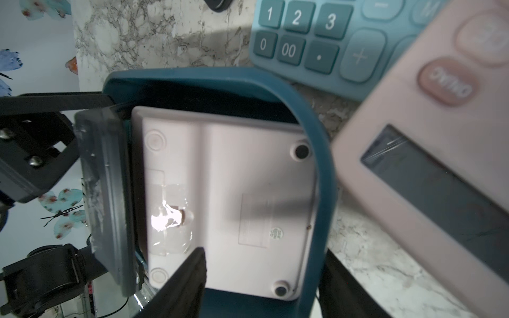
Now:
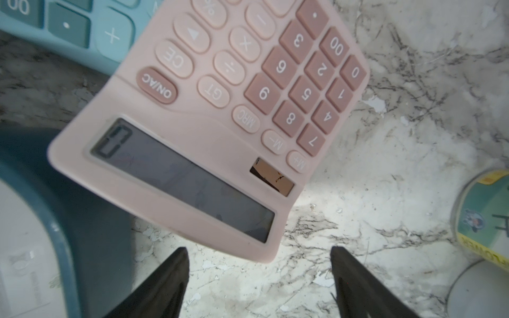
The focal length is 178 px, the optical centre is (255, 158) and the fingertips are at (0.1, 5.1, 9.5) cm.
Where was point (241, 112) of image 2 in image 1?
out of view
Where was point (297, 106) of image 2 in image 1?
out of view
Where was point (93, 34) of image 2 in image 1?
[338, 59]
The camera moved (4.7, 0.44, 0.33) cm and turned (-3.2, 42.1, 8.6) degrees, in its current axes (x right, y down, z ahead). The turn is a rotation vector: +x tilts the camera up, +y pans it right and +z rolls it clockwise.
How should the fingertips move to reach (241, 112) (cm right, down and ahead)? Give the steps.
In image 1: out of view, so can't triangulate
Depth by eye: about 8.8 cm
Right of the camera: about -0.7 cm
Down from the camera: about -2.1 cm
Offset = (right, down, depth) - fingertips = (-0.7, -2.1, 8.8) - (0.1, 5.1, 9.5) = (-0.8, -7.2, -0.7) cm
Between the fingers? no
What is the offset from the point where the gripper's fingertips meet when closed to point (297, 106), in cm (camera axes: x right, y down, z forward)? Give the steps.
In image 1: out of view, so can't triangulate
Depth by eye: about 9.5 cm
Right of the camera: about 2.2 cm
Down from the camera: about -2.6 cm
Offset = (right, down, depth) - fingertips = (2.2, -2.6, 9.5) - (0.1, 5.1, 9.5) = (2.1, -7.7, 0.0) cm
Between the fingers? no
